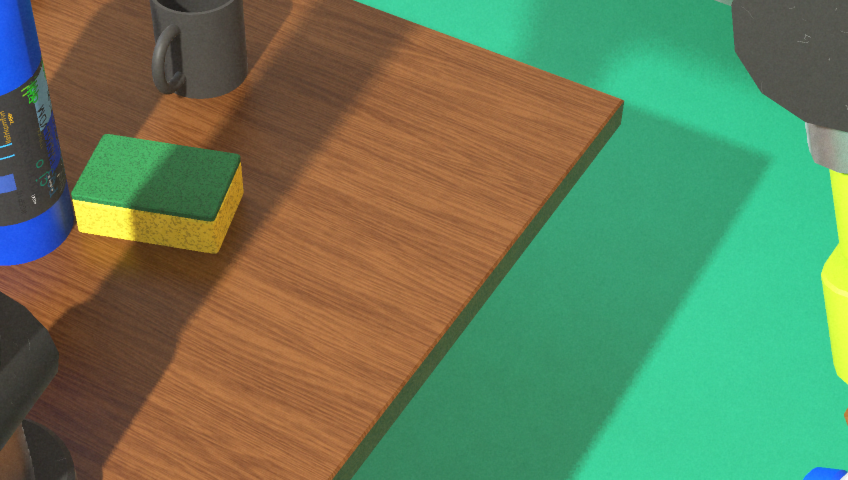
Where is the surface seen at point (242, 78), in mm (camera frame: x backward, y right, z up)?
(-1244, -152, 135)

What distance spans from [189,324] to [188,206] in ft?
0.291

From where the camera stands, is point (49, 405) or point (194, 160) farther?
point (194, 160)

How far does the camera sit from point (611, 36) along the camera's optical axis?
230.7 centimetres

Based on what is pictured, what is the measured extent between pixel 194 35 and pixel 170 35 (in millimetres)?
22

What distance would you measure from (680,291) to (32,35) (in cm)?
112.3

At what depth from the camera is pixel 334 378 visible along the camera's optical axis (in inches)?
40.22

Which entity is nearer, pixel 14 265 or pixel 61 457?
pixel 61 457

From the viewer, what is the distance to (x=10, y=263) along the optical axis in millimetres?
1090

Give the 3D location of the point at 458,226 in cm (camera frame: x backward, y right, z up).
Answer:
(-113.0, 2.6, 1.0)

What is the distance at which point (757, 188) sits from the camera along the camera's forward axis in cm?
206.7

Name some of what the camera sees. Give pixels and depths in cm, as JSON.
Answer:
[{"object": "sponge", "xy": [158, 193], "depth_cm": 109.0}]

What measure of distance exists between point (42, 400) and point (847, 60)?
0.659 metres

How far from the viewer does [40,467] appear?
3.022ft

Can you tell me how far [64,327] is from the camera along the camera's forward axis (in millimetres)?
1049

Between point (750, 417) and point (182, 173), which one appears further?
point (750, 417)

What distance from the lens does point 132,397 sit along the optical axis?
1.006m

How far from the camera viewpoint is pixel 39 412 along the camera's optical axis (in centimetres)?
99.5
